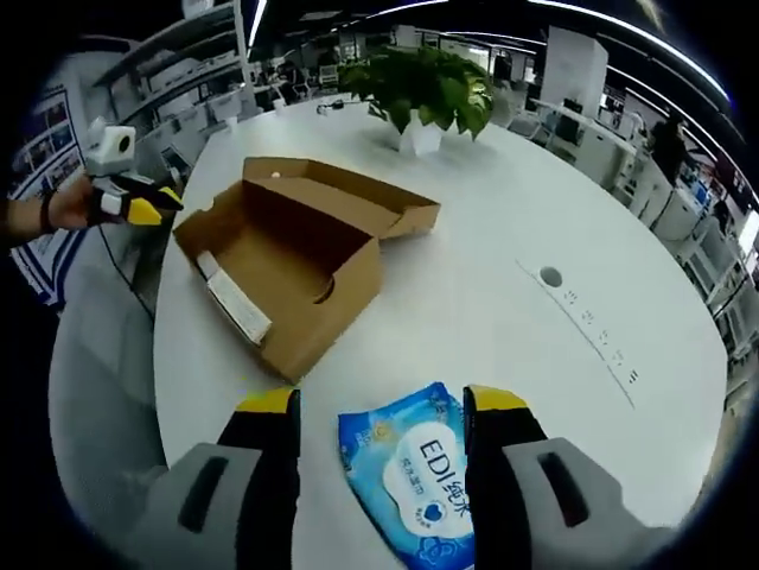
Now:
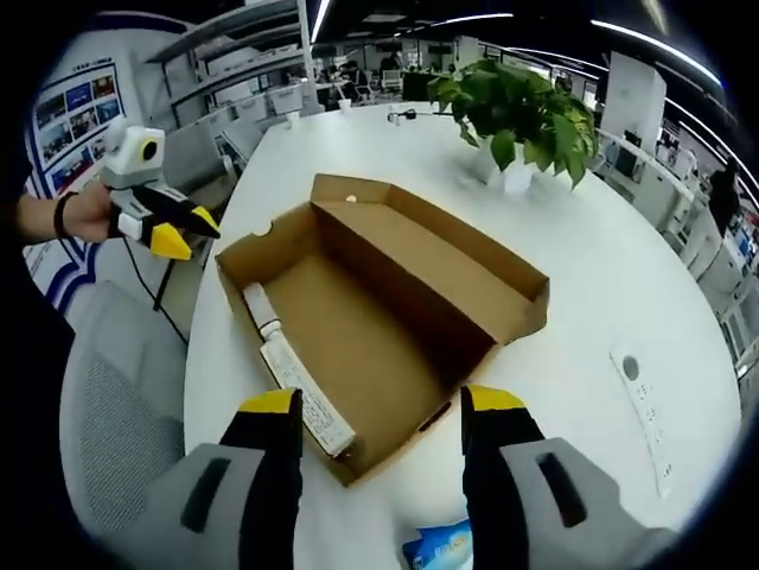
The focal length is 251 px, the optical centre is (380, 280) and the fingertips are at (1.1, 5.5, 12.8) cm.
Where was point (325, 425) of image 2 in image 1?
[251, 321]
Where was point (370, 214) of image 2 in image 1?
[291, 183]
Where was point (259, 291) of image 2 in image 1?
[208, 254]
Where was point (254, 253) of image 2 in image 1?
[202, 224]
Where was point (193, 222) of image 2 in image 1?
[161, 199]
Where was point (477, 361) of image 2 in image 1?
[356, 249]
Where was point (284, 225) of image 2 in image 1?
[223, 199]
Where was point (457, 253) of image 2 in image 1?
[360, 200]
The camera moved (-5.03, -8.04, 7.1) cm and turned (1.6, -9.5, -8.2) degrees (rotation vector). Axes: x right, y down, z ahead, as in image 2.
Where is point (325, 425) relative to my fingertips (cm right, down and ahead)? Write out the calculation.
Match in image 1: (251, 321)
Lens distortion: too large to triangulate
Depth by eye ~ 16.3 cm
Right of the camera ~ -4.1 cm
Down from the camera ~ 11.0 cm
From the fingertips = (right, down, depth) - fingertips = (-4.1, 11.0, 16.3) - (1.1, 5.5, 12.8) = (-5.2, 5.5, 3.5) cm
If I closed now, would that point be between the fingertips? no
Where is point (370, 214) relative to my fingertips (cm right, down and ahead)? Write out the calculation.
Match in image 1: (291, 183)
Lens distortion: too large to triangulate
Depth by eye ~ 34.6 cm
Right of the camera ~ -1.4 cm
Down from the camera ~ -9.3 cm
From the fingertips = (right, down, depth) - fingertips = (-1.4, -9.3, 34.6) - (1.1, 5.5, 12.8) = (-2.5, -14.8, 21.8) cm
If I closed now, would that point be between the fingertips? no
